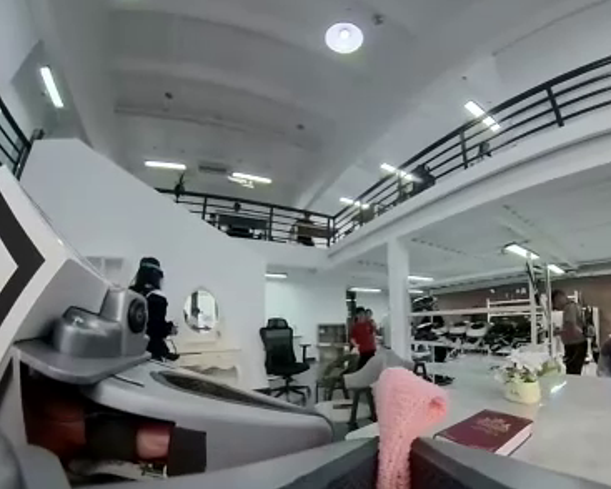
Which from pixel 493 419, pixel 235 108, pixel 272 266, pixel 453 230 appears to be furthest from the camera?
pixel 272 266

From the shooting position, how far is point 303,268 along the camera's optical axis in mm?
5683

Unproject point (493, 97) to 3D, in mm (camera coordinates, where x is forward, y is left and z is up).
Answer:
(3025, -2548, 2460)

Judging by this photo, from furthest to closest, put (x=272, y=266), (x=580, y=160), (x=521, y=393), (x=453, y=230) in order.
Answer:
1. (x=272, y=266)
2. (x=453, y=230)
3. (x=580, y=160)
4. (x=521, y=393)

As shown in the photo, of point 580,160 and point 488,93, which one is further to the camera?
point 488,93

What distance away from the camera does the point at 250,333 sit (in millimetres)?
3631

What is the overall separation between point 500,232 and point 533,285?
2237 millimetres

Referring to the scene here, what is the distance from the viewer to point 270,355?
3459 mm

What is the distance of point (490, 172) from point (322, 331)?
178.91 inches

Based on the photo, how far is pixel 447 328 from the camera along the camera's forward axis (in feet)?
9.196

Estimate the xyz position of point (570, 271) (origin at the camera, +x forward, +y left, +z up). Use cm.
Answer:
(356.9, -572.3, -22.0)

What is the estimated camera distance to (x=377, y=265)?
5693mm

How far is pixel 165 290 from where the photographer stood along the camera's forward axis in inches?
132.34

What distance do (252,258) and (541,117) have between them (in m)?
4.307

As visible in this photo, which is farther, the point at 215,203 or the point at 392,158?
the point at 215,203

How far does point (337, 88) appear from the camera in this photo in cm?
389.8

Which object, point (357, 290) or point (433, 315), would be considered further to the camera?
point (357, 290)

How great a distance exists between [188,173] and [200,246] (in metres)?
3.135

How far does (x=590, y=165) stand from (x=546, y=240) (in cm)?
294.1

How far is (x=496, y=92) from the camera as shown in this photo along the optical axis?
2.927 metres

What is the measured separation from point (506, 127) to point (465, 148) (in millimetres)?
637

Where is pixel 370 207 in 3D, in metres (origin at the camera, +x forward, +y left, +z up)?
(5.002, -1.242, 0.775)

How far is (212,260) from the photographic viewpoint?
386.7cm
